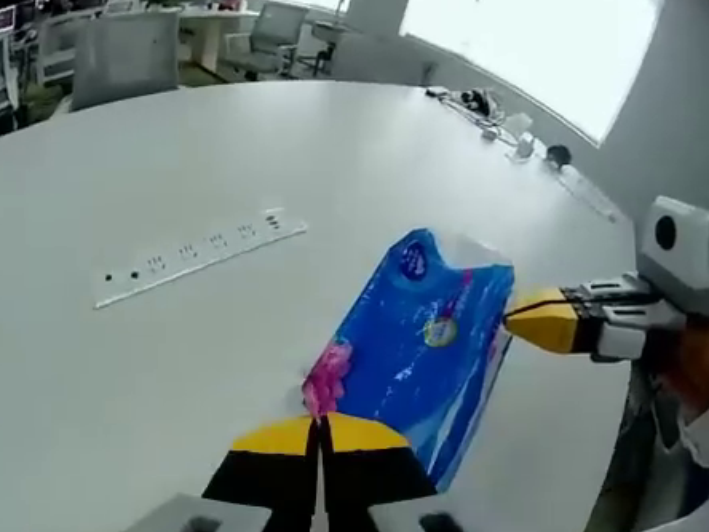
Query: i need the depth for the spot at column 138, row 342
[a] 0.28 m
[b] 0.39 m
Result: a
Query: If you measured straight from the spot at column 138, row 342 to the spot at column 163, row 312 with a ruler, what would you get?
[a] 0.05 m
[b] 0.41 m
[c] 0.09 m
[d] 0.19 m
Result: a
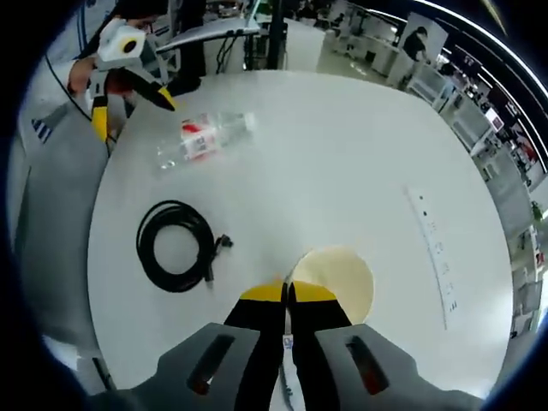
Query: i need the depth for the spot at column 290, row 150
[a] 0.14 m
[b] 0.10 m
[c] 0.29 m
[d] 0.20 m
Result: c
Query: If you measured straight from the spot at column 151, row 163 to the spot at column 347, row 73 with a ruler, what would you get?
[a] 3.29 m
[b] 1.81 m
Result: a
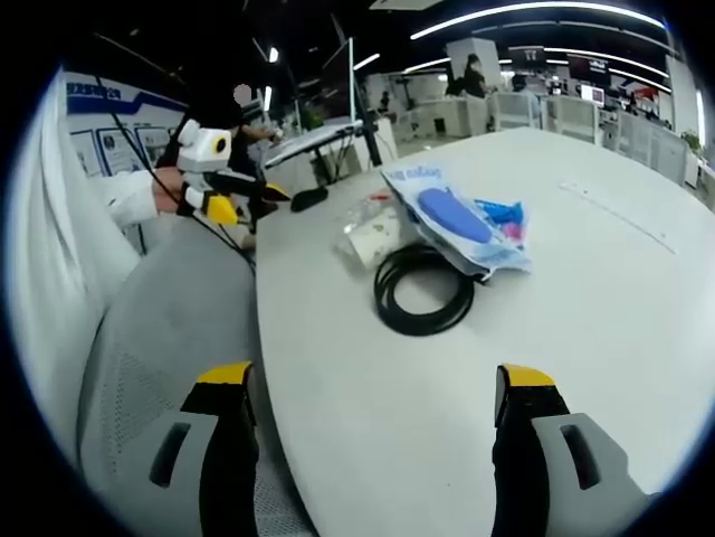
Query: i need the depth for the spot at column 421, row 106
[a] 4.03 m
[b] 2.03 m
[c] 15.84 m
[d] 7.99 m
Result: a
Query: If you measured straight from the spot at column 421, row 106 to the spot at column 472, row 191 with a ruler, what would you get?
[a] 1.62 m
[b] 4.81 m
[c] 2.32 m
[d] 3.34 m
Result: b
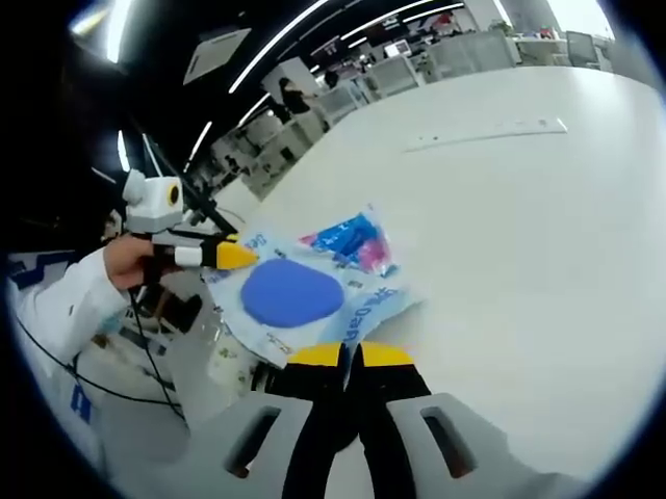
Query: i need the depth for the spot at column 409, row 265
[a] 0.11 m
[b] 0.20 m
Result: b
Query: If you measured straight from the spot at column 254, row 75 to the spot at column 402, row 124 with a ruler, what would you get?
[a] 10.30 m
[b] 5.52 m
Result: b
